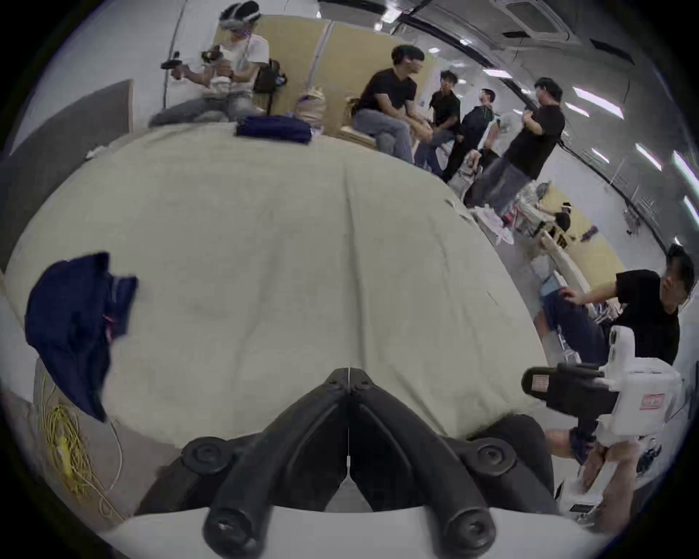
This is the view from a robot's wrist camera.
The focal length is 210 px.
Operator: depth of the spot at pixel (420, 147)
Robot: Around 232.5 cm.
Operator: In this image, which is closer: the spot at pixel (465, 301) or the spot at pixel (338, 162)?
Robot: The spot at pixel (465, 301).
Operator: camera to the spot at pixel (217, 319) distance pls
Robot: Around 22.7 cm.
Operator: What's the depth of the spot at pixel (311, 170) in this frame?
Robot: Around 54.2 cm.
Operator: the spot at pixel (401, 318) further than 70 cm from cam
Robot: No.
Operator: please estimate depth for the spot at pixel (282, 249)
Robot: Around 33.0 cm.
